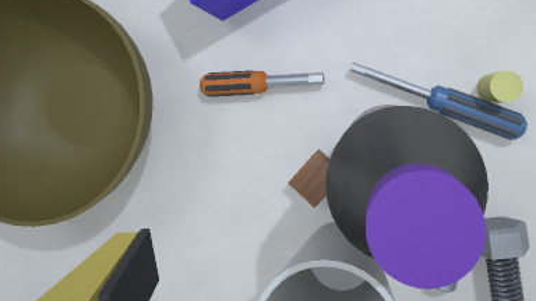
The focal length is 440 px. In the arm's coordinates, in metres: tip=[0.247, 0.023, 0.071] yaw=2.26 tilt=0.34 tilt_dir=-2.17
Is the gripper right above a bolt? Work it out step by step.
Bolt: pixel (507, 284)
Going straight down, the gripper lands at: (374, 222)
Error right in the image ≈ 0.079 m
Error up in the image ≈ -0.085 m
Image right, in the arm's axes = (cos(yaw), sin(yaw)) = (cos(2.26), sin(2.26)) = (-0.636, 0.772)
Image up, in the arm's axes = (-sin(yaw), cos(yaw)) = (-0.772, -0.636)
Move = error right × image right + error up × image up = 0.079 × (-0.636, 0.772) + (-0.085) × (-0.772, -0.636) = (0.015, 0.115) m
Goal = tip + move = (0.247, 0.023) + (0.015, 0.115) = (0.262, 0.138) m
Length of the move = √(0.015² + 0.115²) = 0.116 m
Lined up (within 0.02 m)? 0.116 ≥ 0.02, so no
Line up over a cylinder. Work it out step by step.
Cylinder: pixel (500, 87)
Going straight down, the gripper lands at: (374, 222)
Error right in the image ≈ 0.080 m
Error up in the image ≈ 0.037 m
Image right, in the arm's axes = (cos(yaw), sin(yaw)) = (cos(2.26), sin(2.26)) = (-0.636, 0.772)
Image up, in the arm's axes = (-sin(yaw), cos(yaw)) = (-0.772, -0.636)
Move = error right × image right + error up × image up = 0.080 × (-0.636, 0.772) + 0.037 × (-0.772, -0.636) = (-0.079, 0.038) m
Goal = tip + move = (0.247, 0.023) + (-0.079, 0.038) = (0.168, 0.061) m
Length of the move = √((-0.079)² + 0.038²) = 0.088 m
Lined up already (within 0.02 m)? 0.088 ≥ 0.02, so no
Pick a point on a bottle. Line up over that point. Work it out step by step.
Bottle: pixel (416, 199)
Going straight down, the gripper lands at: (374, 222)
Error right in the image ≈ 0.011 m
Error up in the image ≈ 0.006 m
Image right, in the arm's axes = (cos(yaw), sin(yaw)) = (cos(2.26), sin(2.26)) = (-0.636, 0.772)
Image up, in the arm's axes = (-sin(yaw), cos(yaw)) = (-0.772, -0.636)
Move = error right × image right + error up × image up = 0.011 × (-0.636, 0.772) + 0.006 × (-0.772, -0.636) = (-0.012, 0.005) m
Goal = tip + move = (0.247, 0.023) + (-0.012, 0.005) = (0.235, 0.028) m
Length of the move = √((-0.012)² + 0.005²) = 0.013 m
Lined up already (within 0.02 m)? 0.013 < 0.02, so yes
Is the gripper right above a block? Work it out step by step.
Block: pixel (311, 179)
Going straight down, the gripper lands at: (374, 222)
Error right in the image ≈ -0.039 m
Error up in the image ≈ -0.018 m (as if seen from straight overhead; perspective puts the point's pixel above the landing spot)
Image right, in the arm's axes = (cos(yaw), sin(yaw)) = (cos(2.26), sin(2.26)) = (-0.636, 0.772)
Image up, in the arm's axes = (-sin(yaw), cos(yaw)) = (-0.772, -0.636)
Move = error right × image right + error up × image up = -0.039 × (-0.636, 0.772) + (-0.018) × (-0.772, -0.636) = (0.039, -0.019) m
Goal = tip + move = (0.247, 0.023) + (0.039, -0.019) = (0.286, 0.004) m
Length of the move = √(0.039² + (-0.019)²) = 0.043 m
Lined up (within 0.02 m)? 0.043 ≥ 0.02, so no
